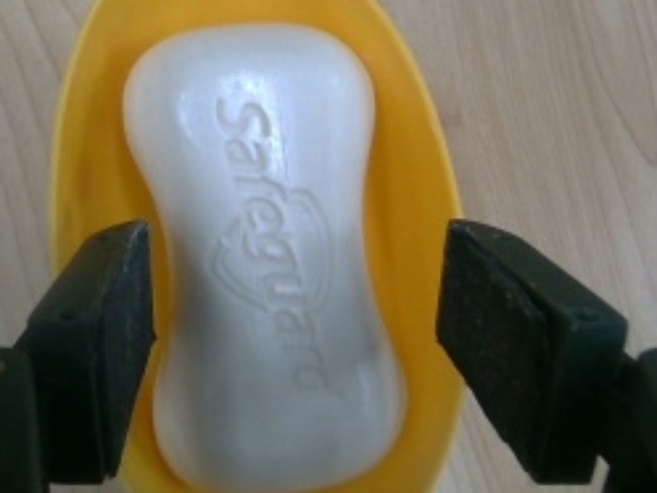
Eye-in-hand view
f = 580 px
Query: How far does pixel column 336, row 9 lie from the point of view of this shot in metres? Digits only.
Result: 0.151
Query: depth of the soap at column 267, row 262
(Unit: metres) Digits only.
Result: 0.109
Query: Has pixel column 589, row 122 got more than 0.13 meters of space between it and the camera? Return a boolean.
Result: true
Query: Is the camera more than 0.077 meters away from pixel column 423, row 59? Return a boolean.
Result: true
Query: How far away does pixel column 88, row 452 sit from the point where this was shot in metres? Digits only.
Result: 0.069
Query: So how far away from us is pixel column 602, row 214 in this picture in metres? Digits only.
Result: 0.187
Query: Pick the farther one: pixel column 40, row 98 or pixel column 502, row 122.
Result: pixel column 502, row 122
